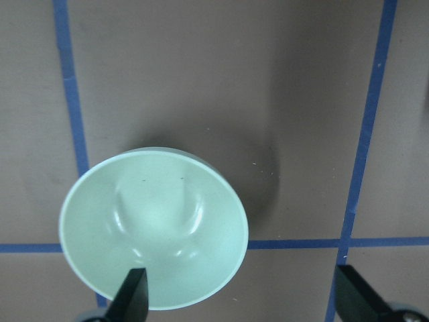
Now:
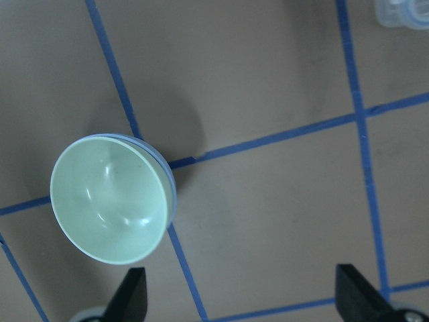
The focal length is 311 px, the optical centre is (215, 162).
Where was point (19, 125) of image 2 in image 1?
out of view
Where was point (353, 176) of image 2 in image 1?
[39, 54]
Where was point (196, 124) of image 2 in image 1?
out of view
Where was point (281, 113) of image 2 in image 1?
out of view
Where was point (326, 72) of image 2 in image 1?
out of view
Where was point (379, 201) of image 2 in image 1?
[78, 107]
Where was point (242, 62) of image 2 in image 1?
out of view
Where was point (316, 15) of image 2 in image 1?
out of view
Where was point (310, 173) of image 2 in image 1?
out of view
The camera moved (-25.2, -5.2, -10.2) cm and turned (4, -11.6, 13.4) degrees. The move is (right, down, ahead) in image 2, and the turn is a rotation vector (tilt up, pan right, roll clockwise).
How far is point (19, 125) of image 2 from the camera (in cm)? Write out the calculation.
In image 1: out of view, so can't triangulate
Estimated depth ≈ 37.3 cm
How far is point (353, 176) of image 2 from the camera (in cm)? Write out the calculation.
In image 1: (39, 54)
Lens distortion: small
Without the rotation = (39, 54) rotated by (-4, 11.6, -13.4) degrees = (101, 118)
Parallax in x = 101 − 353 = -252 px
Pixels from centre = 101 − 215 = -114 px
Depth = (focal length × move right − pixels from centre × move ahead) / parallax = (311 × (-25.2) − (-114) × (-10.2)) / (-252) = (-7837.2 − 1162.8) / (-252) = -9000 / (-252) = 35.7 cm
